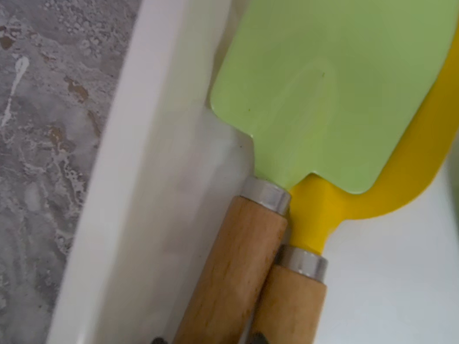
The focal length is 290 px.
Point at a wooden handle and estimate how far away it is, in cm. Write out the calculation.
Location: (251, 232)
Endpoints: (187, 306), (243, 330)
Size in pixels = √((243 - 187)² + (330 - 306)²) = 61 px
Physical size ≈ 2.0 cm
Distance = focal length × physical size / size in pixels = 290 × 2.0 / 61 = 9.5 cm
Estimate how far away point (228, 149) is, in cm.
11.8
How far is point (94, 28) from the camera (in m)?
0.12
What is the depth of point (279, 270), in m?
0.10
